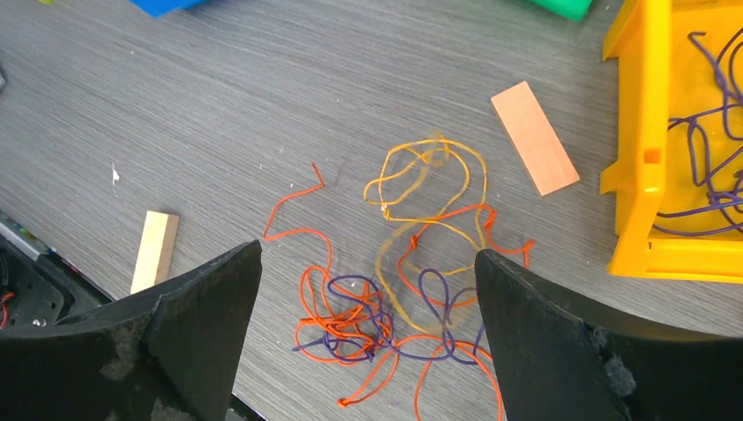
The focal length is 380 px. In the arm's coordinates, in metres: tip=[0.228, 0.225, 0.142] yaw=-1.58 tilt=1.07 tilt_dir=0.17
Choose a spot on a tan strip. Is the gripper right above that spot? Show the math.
Tan strip: at (535, 135)
Going straight down, the gripper lands at: (426, 263)
Offset right in the image: about 0.076 m
Offset up in the image: about 0.082 m
Image right, in the arm's axes = (cos(yaw), sin(yaw)) = (cos(-1.58), sin(-1.58)) = (-0.009, -1.000)
Image up, in the arm's axes = (-sin(yaw), cos(yaw)) = (1.000, -0.009)
Move = offset right * image right + offset up * image up = 0.076 * (-0.009, -1.000) + 0.082 * (1.000, -0.009) = (0.081, -0.077) m
Goal = tip + move = (0.228, 0.225) + (0.081, -0.077) = (0.309, 0.148) m
Distance to move = sqrt(0.081^2 + (-0.077)^2) = 0.112 m
Lined up (within 0.02 m)? 0.112 >= 0.02, so no
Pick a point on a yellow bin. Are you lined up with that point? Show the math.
Yellow bin: at (644, 158)
Going straight down, the gripper lands at: (426, 263)
Offset right in the image: about 0.115 m
Offset up in the image: about 0.044 m
Image right, in the arm's axes = (cos(yaw), sin(yaw)) = (cos(-1.58), sin(-1.58)) = (-0.009, -1.000)
Image up, in the arm's axes = (-sin(yaw), cos(yaw)) = (1.000, -0.009)
Move = offset right * image right + offset up * image up = 0.115 * (-0.009, -1.000) + 0.044 * (1.000, -0.009) = (0.043, -0.115) m
Goal = tip + move = (0.228, 0.225) + (0.043, -0.115) = (0.271, 0.110) m
Distance to move = sqrt(0.043^2 + (-0.115)^2) = 0.123 m
Lined up (within 0.02 m)? 0.123 >= 0.02, so no
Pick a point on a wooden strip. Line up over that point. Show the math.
Wooden strip: at (156, 250)
Going straight down, the gripper lands at: (426, 263)
Offset right in the image: about -0.233 m
Offset up in the image: about 0.012 m
Image right, in the arm's axes = (cos(yaw), sin(yaw)) = (cos(-1.58), sin(-1.58)) = (-0.009, -1.000)
Image up, in the arm's axes = (-sin(yaw), cos(yaw)) = (1.000, -0.009)
Move = offset right * image right + offset up * image up = -0.233 * (-0.009, -1.000) + 0.012 * (1.000, -0.009) = (0.014, 0.233) m
Goal = tip + move = (0.228, 0.225) + (0.014, 0.233) = (0.242, 0.458) m
Distance to move = sqrt(0.014^2 + 0.233^2) = 0.233 m
Already lined up (within 0.02 m)? 0.233 >= 0.02, so no
